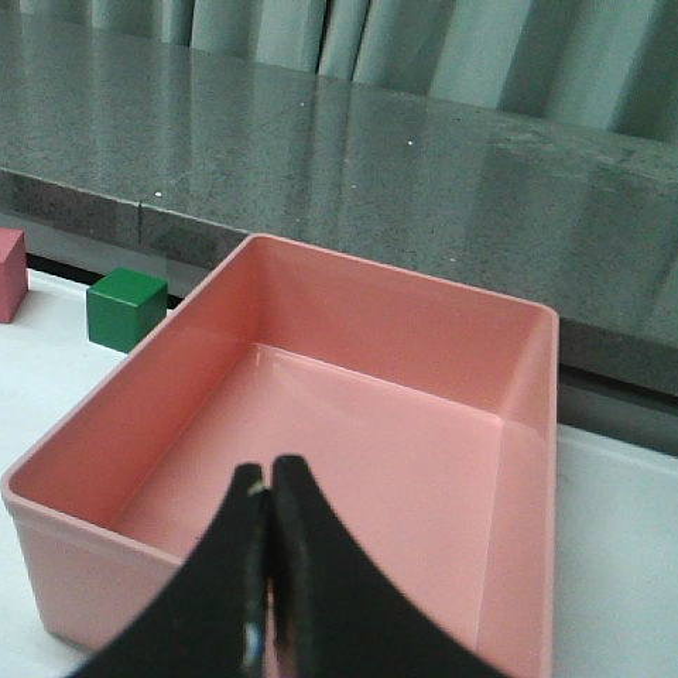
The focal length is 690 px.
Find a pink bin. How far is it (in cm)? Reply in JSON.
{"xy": [408, 382], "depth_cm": 56.4}
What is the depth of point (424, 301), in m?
0.527
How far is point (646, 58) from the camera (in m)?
0.988
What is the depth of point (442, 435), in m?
0.523
